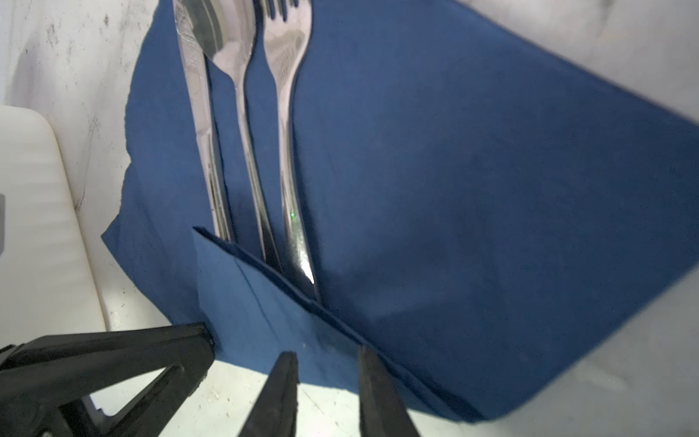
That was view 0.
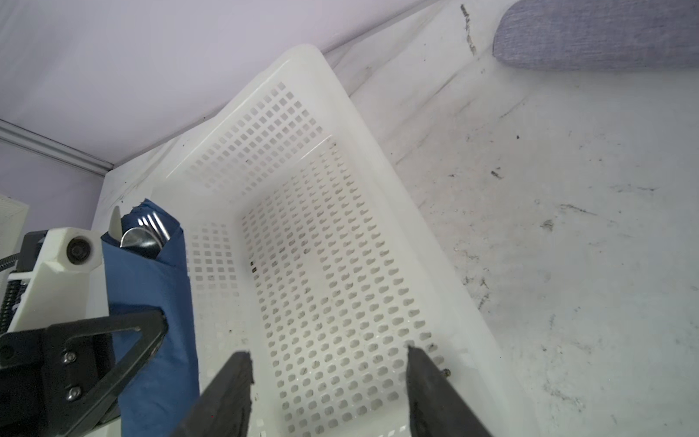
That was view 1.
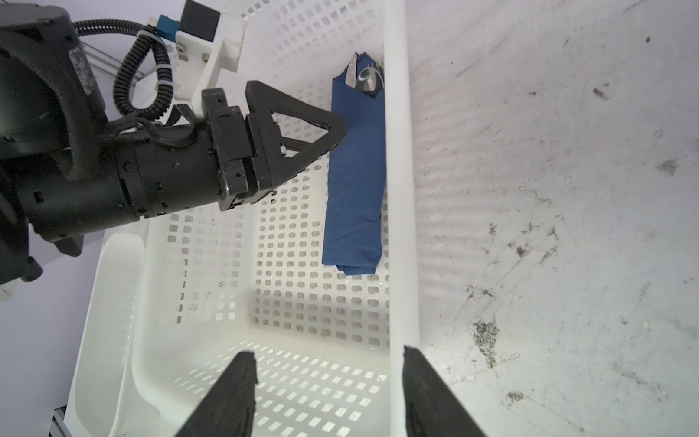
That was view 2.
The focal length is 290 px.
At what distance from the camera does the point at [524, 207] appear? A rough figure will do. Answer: Roughly 214 mm.
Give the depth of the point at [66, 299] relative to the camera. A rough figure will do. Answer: Roughly 596 mm.
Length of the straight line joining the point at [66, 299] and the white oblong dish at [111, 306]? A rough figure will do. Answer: Roughly 287 mm.
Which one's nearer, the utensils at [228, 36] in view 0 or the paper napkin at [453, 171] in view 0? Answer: The paper napkin.
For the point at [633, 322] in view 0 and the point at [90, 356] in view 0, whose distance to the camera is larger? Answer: The point at [90, 356] in view 0.
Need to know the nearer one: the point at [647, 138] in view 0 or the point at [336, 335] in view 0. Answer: The point at [647, 138] in view 0.
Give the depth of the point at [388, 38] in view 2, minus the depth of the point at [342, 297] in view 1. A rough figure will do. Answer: -143 mm.
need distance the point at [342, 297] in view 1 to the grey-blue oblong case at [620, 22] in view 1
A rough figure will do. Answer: Roughly 311 mm.
